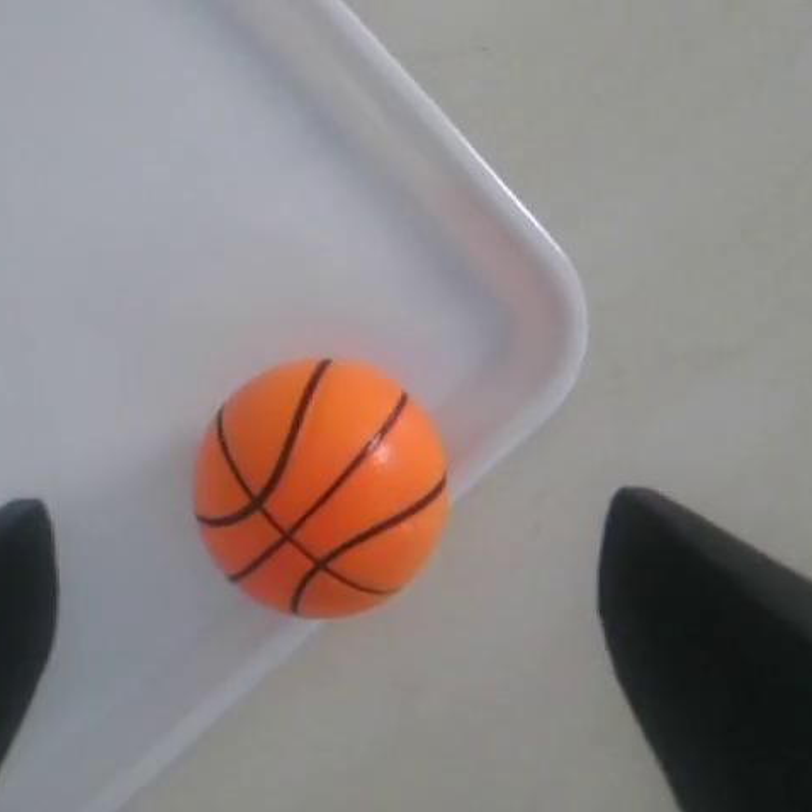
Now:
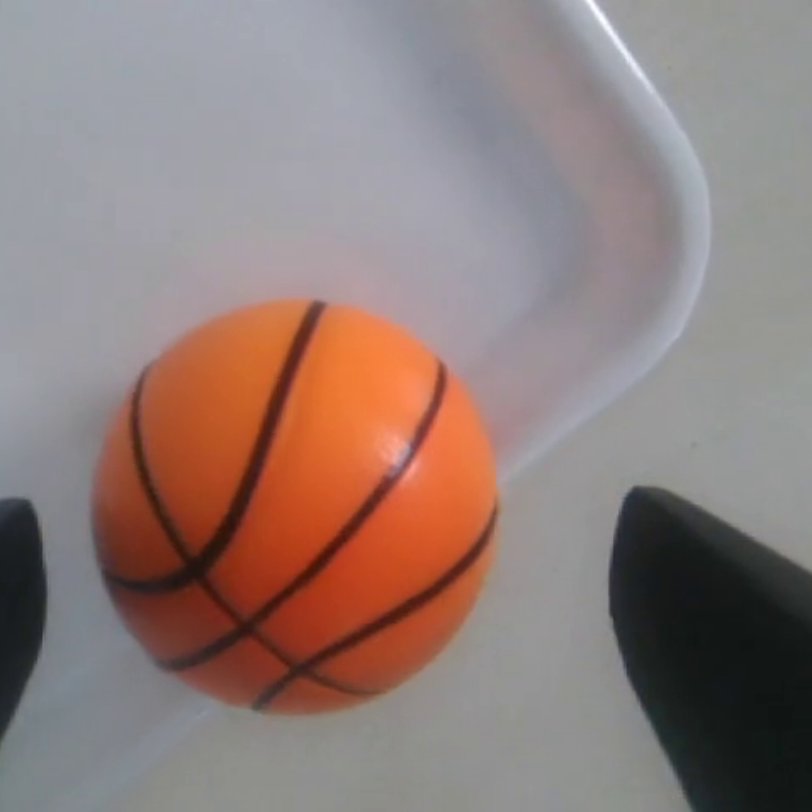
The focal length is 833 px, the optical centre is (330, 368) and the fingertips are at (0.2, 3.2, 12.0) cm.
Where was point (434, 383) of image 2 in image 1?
[399, 399]
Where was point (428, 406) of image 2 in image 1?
[394, 411]
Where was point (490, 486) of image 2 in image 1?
[440, 459]
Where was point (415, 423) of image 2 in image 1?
[387, 418]
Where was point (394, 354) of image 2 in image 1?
[373, 384]
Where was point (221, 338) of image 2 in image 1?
[269, 379]
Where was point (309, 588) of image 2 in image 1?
[324, 508]
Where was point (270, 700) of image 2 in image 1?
[302, 593]
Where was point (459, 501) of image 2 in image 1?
[418, 464]
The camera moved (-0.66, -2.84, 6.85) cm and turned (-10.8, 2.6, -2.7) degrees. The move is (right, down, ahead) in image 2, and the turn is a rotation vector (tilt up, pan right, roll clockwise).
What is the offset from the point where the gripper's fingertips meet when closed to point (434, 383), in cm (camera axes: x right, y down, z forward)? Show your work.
In image 1: (399, 399)
Lens distortion: small
With the camera's turn undone = (399, 399) rotated by (10.8, -2.6, 2.7) degrees = (364, 244)
Disparity in y = 244 - 383 = -139 px
Pixels from centre = 244 - 368 = -124 px
Depth = (focal length · move down - pixels from centre · move ahead) / disparity = (833 · (-2.84) - (-124) · 6.85) / (-139) = (-2365.72 - (-849.4)) / (-139) = -1516.32 / (-139) = 10.9 cm
Right of the camera = (x - centre x) · depth / focal length = (434 - 330) · 10.9 / 833 = 1.4 cm
Down from the camera = (y - centre y) · depth / focal length = (383 - 368) · 10.9 / 833 = 0.2 cm
From the fingertips = (right, down, depth) - fingertips = (1.4, 0.2, 10.9) - (0.2, 3.2, 12.0) = (1.2, -3.0, -1.1) cm
Is that point where the fingertips would close? no
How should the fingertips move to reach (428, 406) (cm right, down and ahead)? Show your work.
In image 1: (394, 411)
Lens distortion: small
With the camera's turn undone = (394, 411) rotated by (10.8, -2.6, 2.7) degrees = (358, 255)
Disparity in y = 255 - 406 = -151 px
Pixels from centre = 255 - 368 = -113 px
Depth = (focal length · move down - pixels from centre · move ahead) / disparity = (833 · (-2.84) - (-113) · 6.85) / (-151) = (-2365.72 - (-774.05)) / (-151) = -1591.67 / (-151) = 10.5 cm
Right of the camera = (x - centre x) · depth / focal length = (428 - 330) · 10.5 / 833 = 1.2 cm
Down from the camera = (y - centre y) · depth / focal length = (406 - 368) · 10.5 / 833 = 0.5 cm
From the fingertips = (right, down, depth) - fingertips = (1.2, 0.5, 10.5) - (0.2, 3.2, 12.0) = (1.0, -2.7, -1.5) cm
Is that point where the fingertips would close? no
